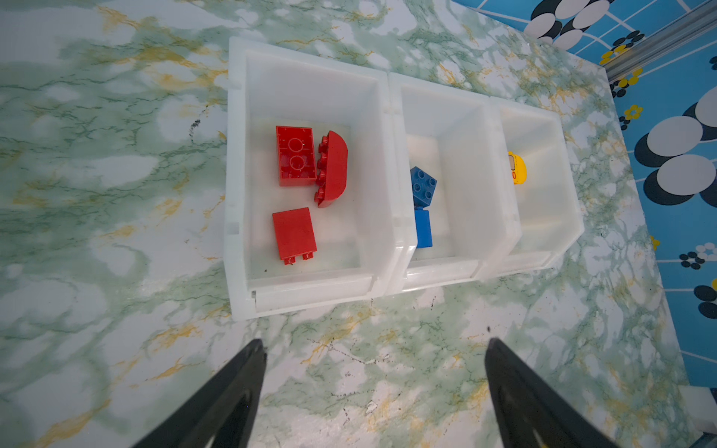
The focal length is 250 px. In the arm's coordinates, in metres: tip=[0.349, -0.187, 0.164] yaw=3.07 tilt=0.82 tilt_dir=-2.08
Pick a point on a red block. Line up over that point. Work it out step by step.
Red block: pixel (292, 226)
Going straight down, the gripper lands at: (302, 310)
Error right in the picture: about -0.016 m
Error up in the picture: about 0.068 m
Picture right, in the arm's axes = (cos(yaw), sin(yaw)) = (cos(3.07), sin(3.07)) = (-0.997, 0.072)
Picture up, in the arm's axes = (-sin(yaw), cos(yaw)) = (-0.072, -0.997)
Move = error right * picture right + error up * picture up = -0.016 * (-0.997, 0.072) + 0.068 * (-0.072, -0.997) = (0.011, -0.069) m
Target = tip + move = (0.349, -0.187) + (0.011, -0.069) = (0.360, -0.256) m
Length of the move = sqrt(0.011^2 + (-0.069)^2) = 0.070 m
Lined up before moving (within 0.02 m)? 0.070 >= 0.02, so no
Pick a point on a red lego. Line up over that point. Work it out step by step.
Red lego: pixel (332, 164)
Going straight down, the gripper lands at: (302, 310)
Error right in the picture: about 0.013 m
Error up in the picture: about 0.121 m
Picture right, in the arm's axes = (cos(yaw), sin(yaw)) = (cos(3.07), sin(3.07)) = (-0.997, 0.072)
Picture up, in the arm's axes = (-sin(yaw), cos(yaw)) = (-0.072, -0.997)
Move = error right * picture right + error up * picture up = 0.013 * (-0.997, 0.072) + 0.121 * (-0.072, -0.997) = (-0.022, -0.120) m
Target = tip + move = (0.349, -0.187) + (-0.022, -0.120) = (0.327, -0.307) m
Length of the move = sqrt((-0.022)^2 + (-0.120)^2) = 0.122 m
Lined up before moving (within 0.02 m)? 0.122 >= 0.02, so no
